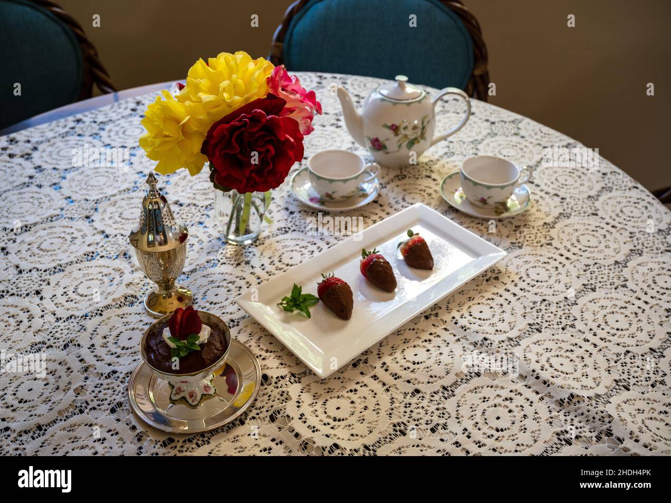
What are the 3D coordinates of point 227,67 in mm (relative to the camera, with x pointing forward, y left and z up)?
(945, 167, 285)

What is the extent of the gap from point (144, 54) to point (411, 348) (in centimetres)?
201

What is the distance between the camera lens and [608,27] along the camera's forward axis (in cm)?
233

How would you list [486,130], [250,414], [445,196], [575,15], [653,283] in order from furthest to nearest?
[575,15], [486,130], [445,196], [653,283], [250,414]

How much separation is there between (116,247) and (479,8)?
184 cm

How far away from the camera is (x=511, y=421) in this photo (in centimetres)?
85

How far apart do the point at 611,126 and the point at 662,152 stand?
0.76 feet

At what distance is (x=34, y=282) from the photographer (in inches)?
41.1

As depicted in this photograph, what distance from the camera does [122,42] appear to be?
95.8 inches

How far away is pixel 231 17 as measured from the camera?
97.9 inches

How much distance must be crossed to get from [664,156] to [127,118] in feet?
7.03

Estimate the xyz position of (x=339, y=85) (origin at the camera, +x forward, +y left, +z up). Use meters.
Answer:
(1.61, -0.01, 0.44)

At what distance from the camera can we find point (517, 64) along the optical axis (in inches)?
97.6

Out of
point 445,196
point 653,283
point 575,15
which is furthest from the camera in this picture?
point 575,15

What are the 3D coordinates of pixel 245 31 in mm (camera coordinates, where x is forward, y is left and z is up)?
(2535, 374, 915)

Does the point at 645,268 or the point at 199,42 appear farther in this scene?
the point at 199,42

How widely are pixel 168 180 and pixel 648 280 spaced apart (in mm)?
964

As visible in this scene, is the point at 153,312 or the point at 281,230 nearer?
the point at 153,312

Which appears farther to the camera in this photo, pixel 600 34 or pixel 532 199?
pixel 600 34

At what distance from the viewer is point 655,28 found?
230 centimetres

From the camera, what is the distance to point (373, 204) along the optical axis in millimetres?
1276

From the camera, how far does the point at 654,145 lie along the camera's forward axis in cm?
252

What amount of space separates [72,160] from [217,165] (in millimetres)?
597
